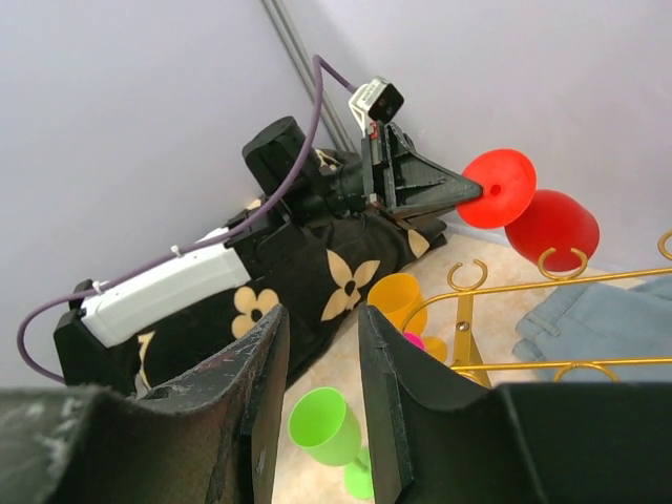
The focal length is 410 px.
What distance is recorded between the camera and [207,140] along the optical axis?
850mm

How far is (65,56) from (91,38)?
0.054 metres

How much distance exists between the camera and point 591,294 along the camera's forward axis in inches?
24.56

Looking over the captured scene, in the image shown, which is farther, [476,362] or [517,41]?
[517,41]

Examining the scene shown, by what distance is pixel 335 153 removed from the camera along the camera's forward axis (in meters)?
0.934

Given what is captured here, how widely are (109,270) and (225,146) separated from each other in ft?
1.126

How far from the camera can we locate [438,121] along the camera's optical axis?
2.514 feet

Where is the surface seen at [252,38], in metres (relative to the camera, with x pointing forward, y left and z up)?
(0.849, 0.173, 0.452)

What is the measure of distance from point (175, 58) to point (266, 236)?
539 millimetres

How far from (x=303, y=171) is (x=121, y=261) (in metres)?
0.564

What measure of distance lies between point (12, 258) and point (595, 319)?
0.958 meters

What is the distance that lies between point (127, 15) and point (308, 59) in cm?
36.0

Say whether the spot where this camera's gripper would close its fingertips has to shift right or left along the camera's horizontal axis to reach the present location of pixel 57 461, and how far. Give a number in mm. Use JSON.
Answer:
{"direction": "left", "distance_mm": 17}

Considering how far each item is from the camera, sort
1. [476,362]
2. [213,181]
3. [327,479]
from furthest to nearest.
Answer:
[213,181], [327,479], [476,362]

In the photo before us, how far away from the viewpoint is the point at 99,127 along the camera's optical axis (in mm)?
736

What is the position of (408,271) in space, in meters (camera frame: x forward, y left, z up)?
(0.914, -0.162, -0.035)

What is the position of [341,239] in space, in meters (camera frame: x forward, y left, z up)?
(0.822, -0.012, 0.031)

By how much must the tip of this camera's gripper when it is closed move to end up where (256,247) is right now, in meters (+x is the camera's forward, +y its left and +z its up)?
(0.302, 0.083, 0.029)

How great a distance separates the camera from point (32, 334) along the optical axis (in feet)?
2.442

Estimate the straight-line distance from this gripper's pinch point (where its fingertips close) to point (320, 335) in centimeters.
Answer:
69.4

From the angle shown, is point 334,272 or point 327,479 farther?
point 334,272

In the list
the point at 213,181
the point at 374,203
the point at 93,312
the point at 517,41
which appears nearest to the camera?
the point at 374,203

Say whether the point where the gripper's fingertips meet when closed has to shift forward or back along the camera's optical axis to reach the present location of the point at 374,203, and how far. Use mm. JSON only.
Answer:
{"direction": "forward", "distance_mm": 238}

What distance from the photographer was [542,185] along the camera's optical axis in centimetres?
68.8

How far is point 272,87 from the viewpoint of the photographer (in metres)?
0.901

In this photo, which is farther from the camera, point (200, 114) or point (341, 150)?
point (341, 150)

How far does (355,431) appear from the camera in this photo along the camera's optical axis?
1.738 ft
